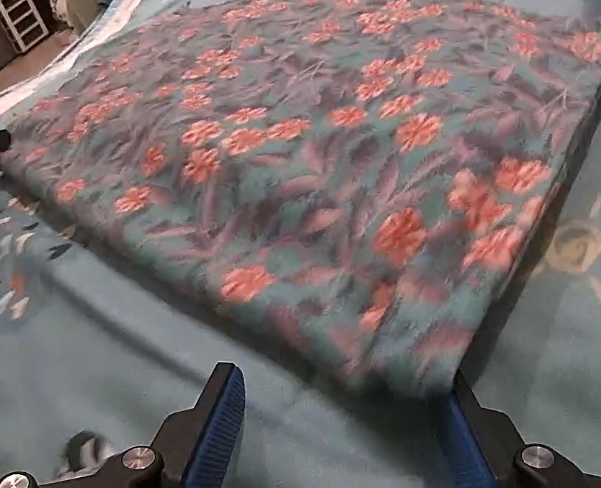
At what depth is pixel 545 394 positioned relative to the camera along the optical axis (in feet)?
0.36

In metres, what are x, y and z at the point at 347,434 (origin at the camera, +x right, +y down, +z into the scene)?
(0.013, 0.055, 0.119)

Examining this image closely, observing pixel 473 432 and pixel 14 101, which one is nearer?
pixel 473 432

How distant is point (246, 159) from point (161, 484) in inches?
5.33

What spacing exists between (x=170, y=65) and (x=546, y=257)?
28.0 cm

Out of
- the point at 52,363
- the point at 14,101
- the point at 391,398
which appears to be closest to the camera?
the point at 391,398

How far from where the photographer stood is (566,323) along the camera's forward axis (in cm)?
12.1

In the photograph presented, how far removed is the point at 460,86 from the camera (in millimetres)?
183

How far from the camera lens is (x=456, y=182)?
140 millimetres

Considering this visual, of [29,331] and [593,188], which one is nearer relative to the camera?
[593,188]

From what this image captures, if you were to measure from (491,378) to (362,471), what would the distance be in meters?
0.05

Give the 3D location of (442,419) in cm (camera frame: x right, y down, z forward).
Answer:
(3.5, 4.4, 10.1)

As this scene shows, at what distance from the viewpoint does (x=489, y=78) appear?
184mm

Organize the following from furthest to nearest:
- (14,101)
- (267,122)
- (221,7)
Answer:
(14,101) > (221,7) > (267,122)

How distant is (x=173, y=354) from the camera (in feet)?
0.48

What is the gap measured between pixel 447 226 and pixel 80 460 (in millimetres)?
151

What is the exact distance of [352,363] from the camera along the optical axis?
0.12 m

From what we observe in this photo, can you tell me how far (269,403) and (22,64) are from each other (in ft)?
13.50

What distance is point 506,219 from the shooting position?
12.9 centimetres

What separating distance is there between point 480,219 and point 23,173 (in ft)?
0.95

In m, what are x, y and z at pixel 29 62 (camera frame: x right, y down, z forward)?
(-2.281, -1.522, 2.994)

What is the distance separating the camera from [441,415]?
0.337 feet

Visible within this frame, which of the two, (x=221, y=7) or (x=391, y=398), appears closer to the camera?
(x=391, y=398)
